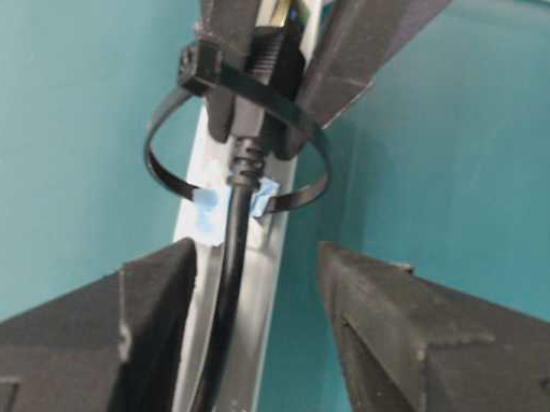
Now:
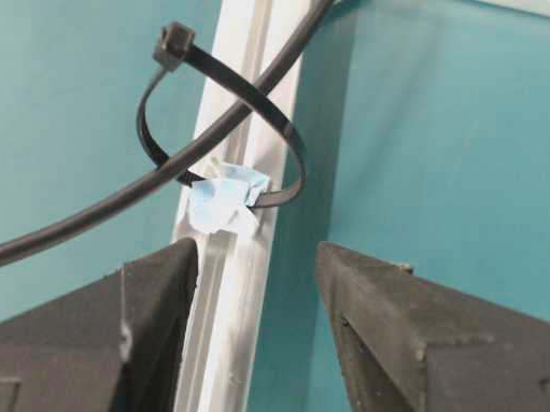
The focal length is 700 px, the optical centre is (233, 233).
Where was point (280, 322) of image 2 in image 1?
[289, 335]
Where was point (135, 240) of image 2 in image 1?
[135, 247]
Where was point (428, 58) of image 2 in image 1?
[446, 54]
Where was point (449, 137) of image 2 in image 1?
[468, 137]
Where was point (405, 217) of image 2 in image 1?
[421, 223]
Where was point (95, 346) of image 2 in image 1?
on the gripper
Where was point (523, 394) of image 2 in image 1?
on the gripper
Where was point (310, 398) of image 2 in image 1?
out of view
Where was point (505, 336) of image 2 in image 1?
on the gripper
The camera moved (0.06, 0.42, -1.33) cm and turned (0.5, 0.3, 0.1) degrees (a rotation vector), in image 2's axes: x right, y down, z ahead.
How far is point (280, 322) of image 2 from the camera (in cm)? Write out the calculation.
Match in image 1: (289, 335)
Lens distortion: small
Without the rotation = (289, 335) rotated by (-0.5, -0.3, -0.1) degrees = (286, 341)
Parallax in y = 341 - 322 = 19 px
Pixels from centre = 341 - 233 = 108 px
Depth = (focal length * move down - pixels from centre * move ahead) / parallax = (700 * 0.42 - 108 * (-1.33)) / 19 = (294 - (-143.64)) / 19 = 437.64 / 19 = 23.0 cm
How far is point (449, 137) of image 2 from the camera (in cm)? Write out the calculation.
Match in image 1: (468, 137)
Lens distortion: small
Without the rotation = (468, 137) rotated by (-0.5, -0.3, -0.1) degrees = (463, 143)
Parallax in x = 463 - 449 = 14 px
Pixels from centre = 463 - 233 = 230 px
Depth = (focal length * move right - pixels from centre * move ahead) / parallax = (700 * 0.06 - 230 * (-1.33)) / 14 = (42 - (-305.9)) / 14 = 347.9 / 14 = 24.8 cm
